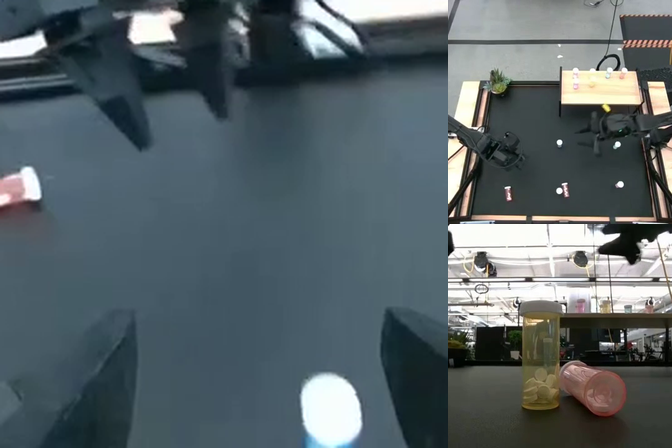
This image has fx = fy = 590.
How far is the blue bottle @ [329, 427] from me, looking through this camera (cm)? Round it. about 27 cm
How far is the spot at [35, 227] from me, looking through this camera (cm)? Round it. about 47 cm
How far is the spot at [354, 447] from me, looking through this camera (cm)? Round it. about 32 cm
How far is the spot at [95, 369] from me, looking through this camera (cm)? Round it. about 8 cm
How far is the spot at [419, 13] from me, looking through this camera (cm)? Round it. about 61 cm
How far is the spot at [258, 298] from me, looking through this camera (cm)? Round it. about 40 cm
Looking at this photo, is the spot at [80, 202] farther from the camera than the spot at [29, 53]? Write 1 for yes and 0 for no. 0
